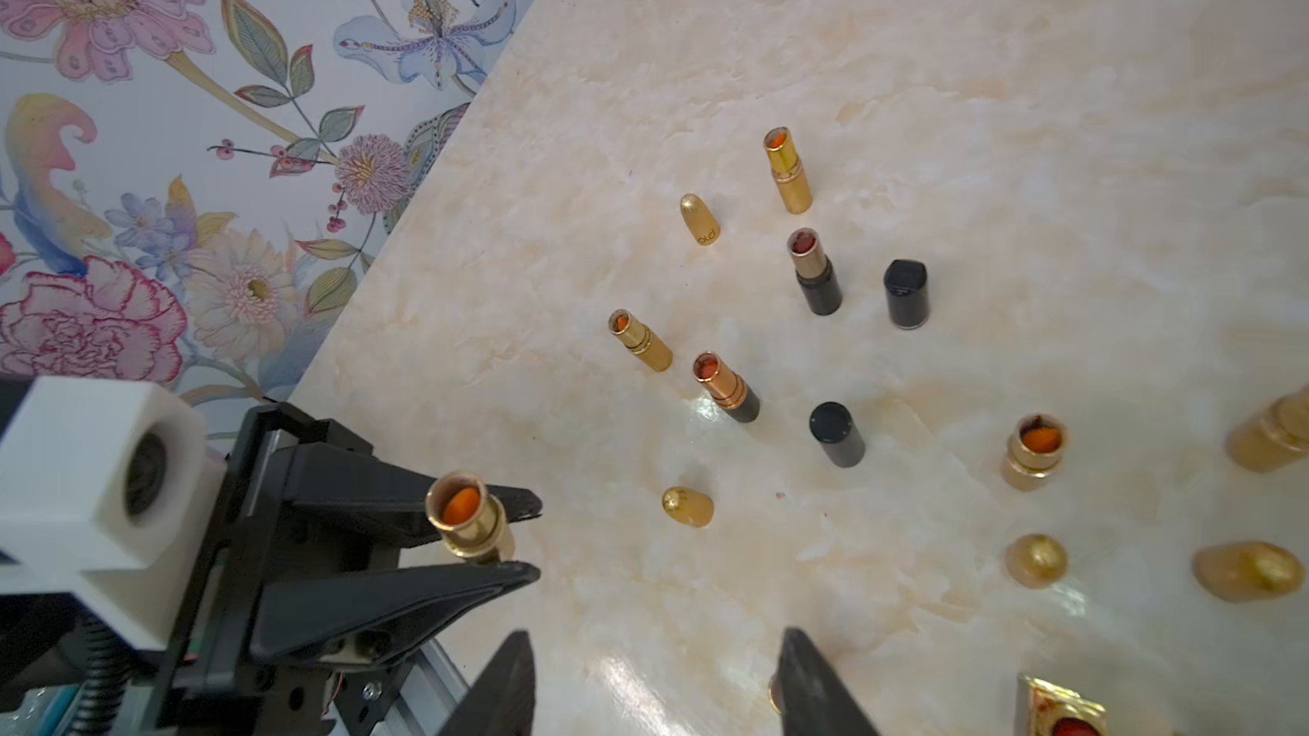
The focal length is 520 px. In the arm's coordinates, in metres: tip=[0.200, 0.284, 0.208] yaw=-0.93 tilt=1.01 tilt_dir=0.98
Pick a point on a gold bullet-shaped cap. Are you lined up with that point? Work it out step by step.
Gold bullet-shaped cap: pixel (1247, 571)
Spot straight below the gripper: (846, 656)
Error right in the picture ≈ 0.141 m
Error up in the picture ≈ 0.026 m
Picture right, in the arm's axes = (cos(yaw), sin(yaw)) = (cos(-0.93), sin(-0.93)) = (0.598, -0.802)
Picture up, in the arm's axes = (-sin(yaw), cos(yaw)) = (0.802, 0.598)
Move = error right × picture right + error up × picture up = 0.141 × (0.598, -0.802) + 0.026 × (0.802, 0.598) = (0.105, -0.098) m
Target = tip + move = (0.200, 0.284) + (0.105, -0.098) = (0.305, 0.186) m
Length of the move = √(0.105² + (-0.098)²) = 0.144 m
Lined up (within 0.02 m)? 0.144 ≥ 0.02, so no
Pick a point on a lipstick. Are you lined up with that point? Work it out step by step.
Lipstick: pixel (725, 386)
Spot straight below the gripper: (846, 656)
Error right in the picture ≈ -0.035 m
Error up in the picture ≈ 0.119 m
Picture right, in the arm's axes = (cos(yaw), sin(yaw)) = (cos(-0.93), sin(-0.93)) = (0.598, -0.802)
Picture up, in the arm's axes = (-sin(yaw), cos(yaw)) = (0.802, 0.598)
Move = error right × picture right + error up × picture up = -0.035 × (0.598, -0.802) + 0.119 × (0.802, 0.598) = (0.075, 0.099) m
Target = tip + move = (0.200, 0.284) + (0.075, 0.099) = (0.275, 0.383) m
Length of the move = √(0.075² + 0.099²) = 0.124 m
Lined up (within 0.02 m)? 0.124 ≥ 0.02, so no
